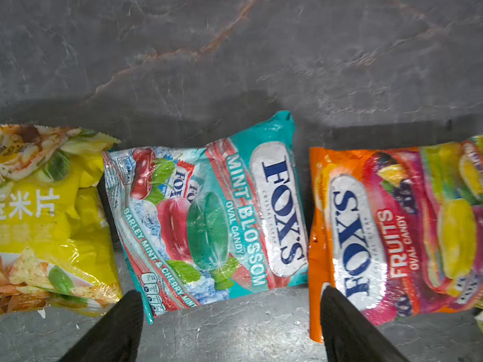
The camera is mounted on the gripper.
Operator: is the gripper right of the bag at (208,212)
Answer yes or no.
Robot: Yes
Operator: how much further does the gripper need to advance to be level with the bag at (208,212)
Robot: 3.1 inches ahead.
